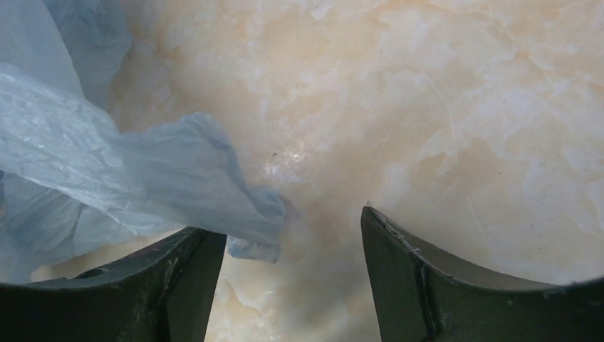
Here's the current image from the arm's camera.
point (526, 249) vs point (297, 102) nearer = point (526, 249)
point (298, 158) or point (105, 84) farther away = point (105, 84)
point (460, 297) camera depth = 6.0 cm
